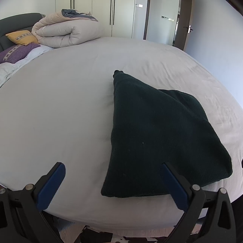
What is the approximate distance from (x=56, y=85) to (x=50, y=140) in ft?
0.75

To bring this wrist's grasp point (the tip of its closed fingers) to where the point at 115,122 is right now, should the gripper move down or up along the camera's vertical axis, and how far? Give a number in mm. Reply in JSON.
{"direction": "up", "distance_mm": 40}

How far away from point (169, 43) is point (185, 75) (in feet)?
12.46

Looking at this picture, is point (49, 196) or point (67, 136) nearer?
point (49, 196)

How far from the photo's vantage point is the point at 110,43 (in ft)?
2.73

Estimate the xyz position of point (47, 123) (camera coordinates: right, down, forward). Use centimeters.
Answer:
(-17.7, 0.2, 23.3)

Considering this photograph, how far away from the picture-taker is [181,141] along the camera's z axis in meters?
0.20

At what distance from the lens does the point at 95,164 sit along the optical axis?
0.19 metres

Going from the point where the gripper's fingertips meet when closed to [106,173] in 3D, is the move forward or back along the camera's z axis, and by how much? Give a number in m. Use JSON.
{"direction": "forward", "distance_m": 0.051}

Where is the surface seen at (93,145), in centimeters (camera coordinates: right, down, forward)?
(-5.3, 4.6, 21.1)

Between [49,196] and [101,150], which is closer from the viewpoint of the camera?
[49,196]

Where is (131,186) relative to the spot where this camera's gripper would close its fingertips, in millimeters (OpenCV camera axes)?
(26, 48, 16)

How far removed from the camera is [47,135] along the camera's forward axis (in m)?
0.21

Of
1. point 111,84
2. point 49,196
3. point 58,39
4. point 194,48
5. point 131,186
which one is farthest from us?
point 194,48

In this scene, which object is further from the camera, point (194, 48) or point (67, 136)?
point (194, 48)

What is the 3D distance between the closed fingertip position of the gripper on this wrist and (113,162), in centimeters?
3.9

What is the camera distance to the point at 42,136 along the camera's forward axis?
0.21 m

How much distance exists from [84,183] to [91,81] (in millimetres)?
312

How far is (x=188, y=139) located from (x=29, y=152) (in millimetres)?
335

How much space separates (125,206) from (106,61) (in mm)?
554

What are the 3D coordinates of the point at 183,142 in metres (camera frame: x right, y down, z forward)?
(0.119, 0.037, 0.195)

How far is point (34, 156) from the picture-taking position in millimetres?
176

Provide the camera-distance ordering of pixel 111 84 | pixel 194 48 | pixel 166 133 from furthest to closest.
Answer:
1. pixel 194 48
2. pixel 111 84
3. pixel 166 133

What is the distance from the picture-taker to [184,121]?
0.23 m

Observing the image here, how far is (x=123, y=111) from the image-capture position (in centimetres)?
22.4

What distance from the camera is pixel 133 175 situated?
0.15 m

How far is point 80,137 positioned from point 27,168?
0.14m
